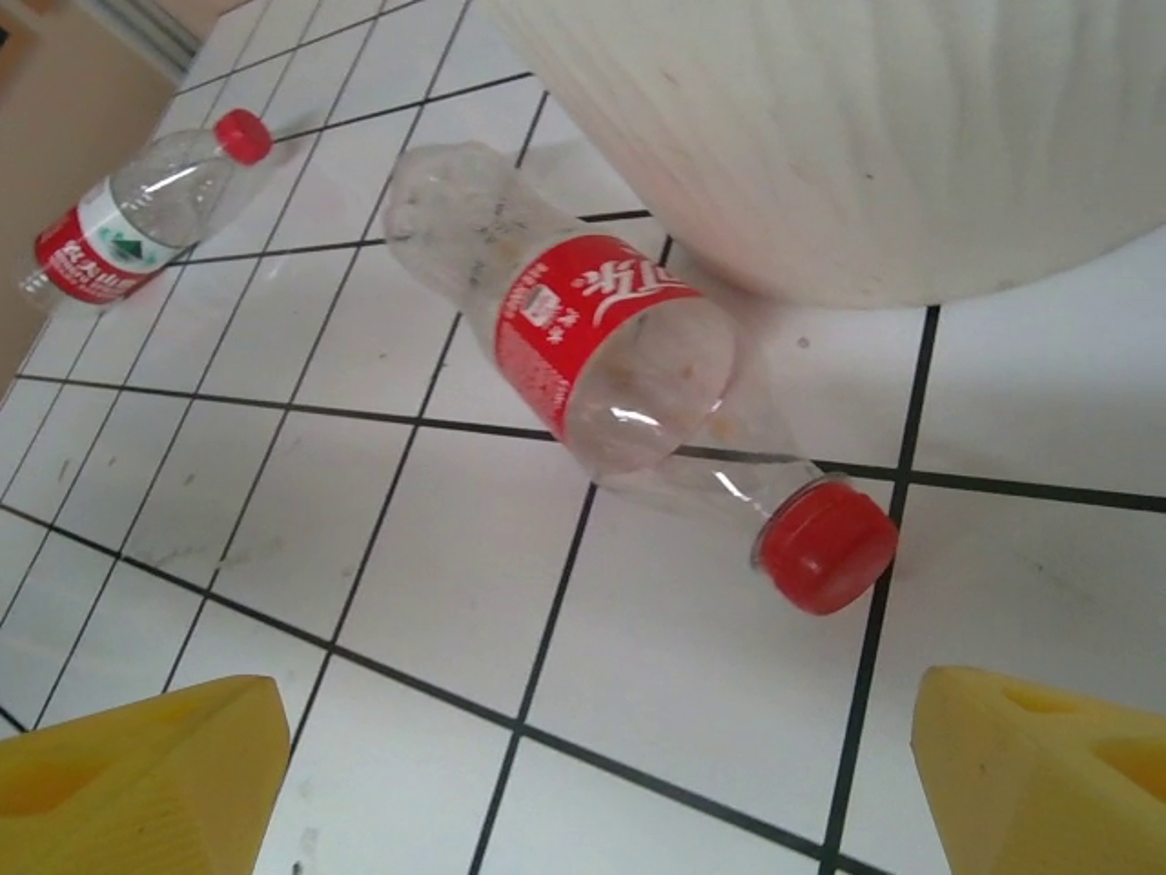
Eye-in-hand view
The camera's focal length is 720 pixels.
<question>Ranking the bottle near column 638, row 372 and the smooth red plastic cap near column 831, row 542 by distance from the camera, which comes out farther?</question>
<answer>bottle</answer>
<question>How wide should I open the fingers to get around the smooth red plastic cap near column 831, row 542? Use cm. Number only.</question>
<answer>2.9</answer>
<question>Work out how far the red label near column 589, row 283 is from the bottle near column 638, row 372. Use cm. Number only.</question>
<answer>3.0</answer>
